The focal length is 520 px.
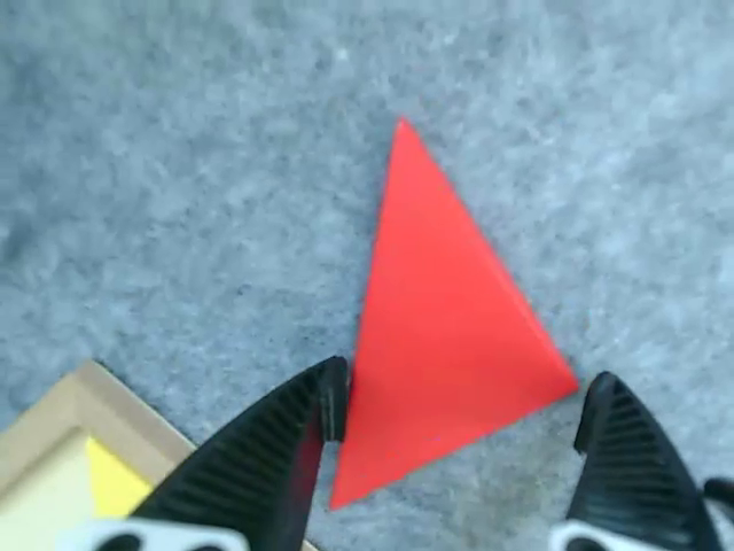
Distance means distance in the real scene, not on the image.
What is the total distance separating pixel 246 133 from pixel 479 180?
48mm

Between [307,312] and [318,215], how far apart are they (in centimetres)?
2.3

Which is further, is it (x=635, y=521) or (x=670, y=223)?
(x=670, y=223)

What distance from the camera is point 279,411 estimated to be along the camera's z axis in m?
0.10

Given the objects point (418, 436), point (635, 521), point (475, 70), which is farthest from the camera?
point (418, 436)

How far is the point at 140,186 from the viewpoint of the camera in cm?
10.9

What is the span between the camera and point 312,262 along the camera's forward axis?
0.370 feet

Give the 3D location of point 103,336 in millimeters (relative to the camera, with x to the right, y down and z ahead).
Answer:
(-66, 14, 123)

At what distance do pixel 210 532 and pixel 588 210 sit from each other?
89 mm

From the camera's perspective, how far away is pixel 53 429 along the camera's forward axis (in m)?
0.12

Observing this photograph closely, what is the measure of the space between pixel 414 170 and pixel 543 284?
0.125 feet

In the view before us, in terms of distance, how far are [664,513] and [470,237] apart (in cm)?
5.6

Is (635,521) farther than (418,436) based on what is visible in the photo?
No

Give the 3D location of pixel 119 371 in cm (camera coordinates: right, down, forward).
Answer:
(-6.4, 2.3, 12.7)

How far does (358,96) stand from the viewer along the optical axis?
0.10 metres

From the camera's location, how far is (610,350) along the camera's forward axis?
11.8cm

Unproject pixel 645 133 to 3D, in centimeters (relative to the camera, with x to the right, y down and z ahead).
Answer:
(5.1, -2.7, 10.0)

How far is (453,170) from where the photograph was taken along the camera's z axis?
0.342 feet

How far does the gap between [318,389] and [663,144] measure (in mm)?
84

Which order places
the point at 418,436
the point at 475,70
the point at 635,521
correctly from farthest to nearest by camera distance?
the point at 418,436 > the point at 475,70 > the point at 635,521

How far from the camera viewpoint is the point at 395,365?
114 mm

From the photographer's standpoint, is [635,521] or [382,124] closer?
[635,521]

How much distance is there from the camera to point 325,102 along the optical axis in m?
0.10
